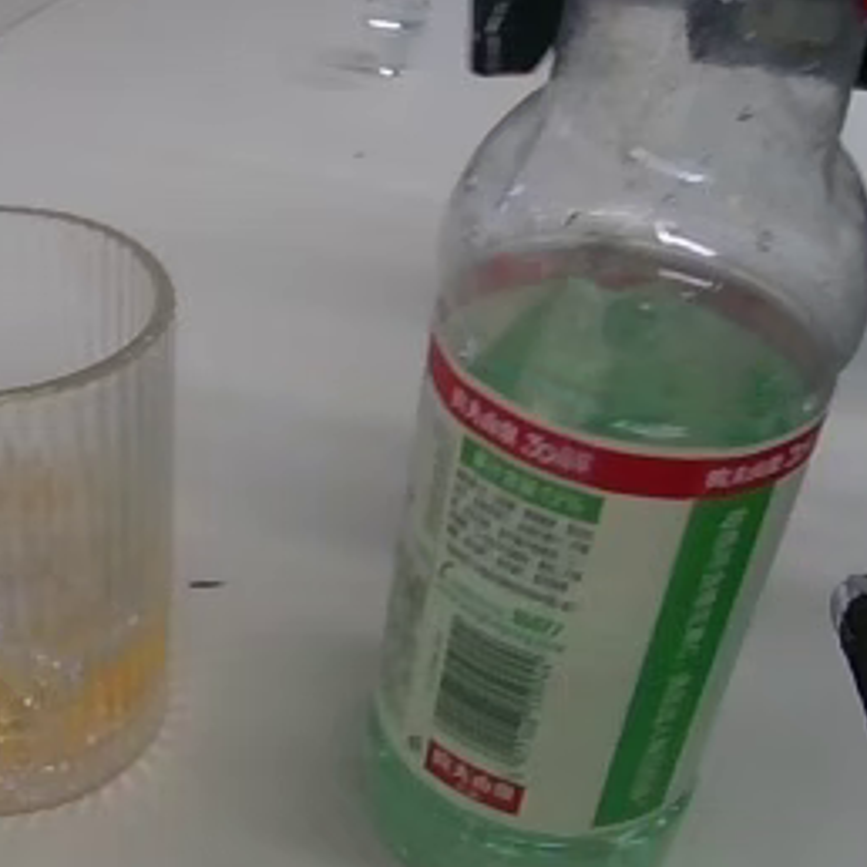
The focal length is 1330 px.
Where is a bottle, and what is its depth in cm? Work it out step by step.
Pixel: (656, 287)
Edge pixels: (446, 266), (860, 334)
Apparent span = √((860 − 446)² + (334 − 266)²) = 420 px
Real span ≈ 6.0 cm
Depth = focal length × real span / apparent span = 1330 × 6.0 / 420 = 19.0 cm
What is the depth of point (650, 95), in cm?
17.6
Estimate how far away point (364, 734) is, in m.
0.278
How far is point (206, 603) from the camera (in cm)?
31.0
